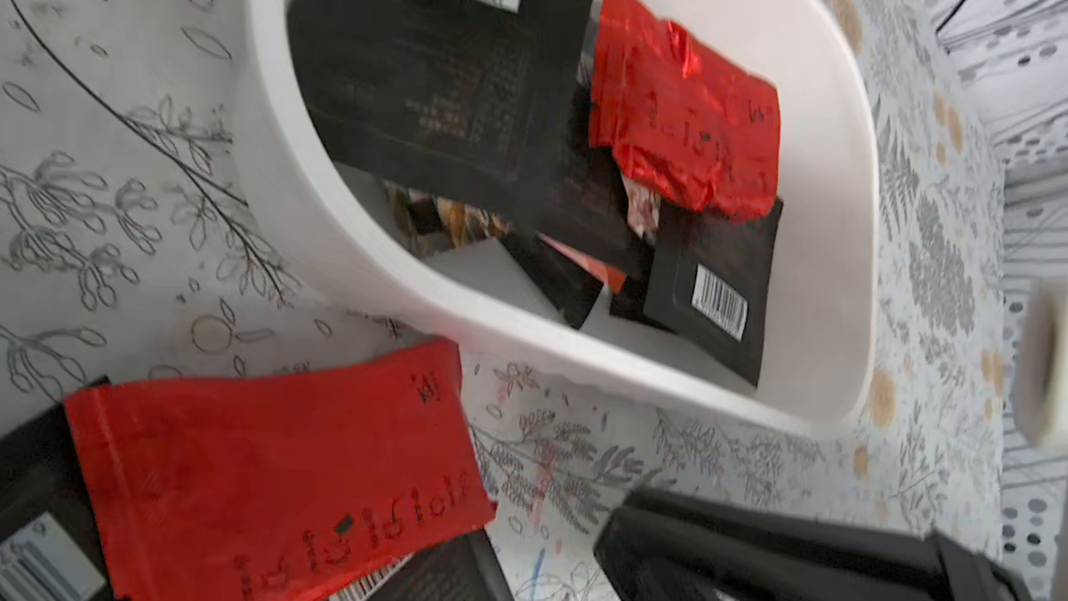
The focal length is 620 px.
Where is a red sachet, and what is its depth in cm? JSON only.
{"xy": [270, 485], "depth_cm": 13.2}
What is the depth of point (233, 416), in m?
0.129
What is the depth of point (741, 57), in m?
0.264
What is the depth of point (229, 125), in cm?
15.9
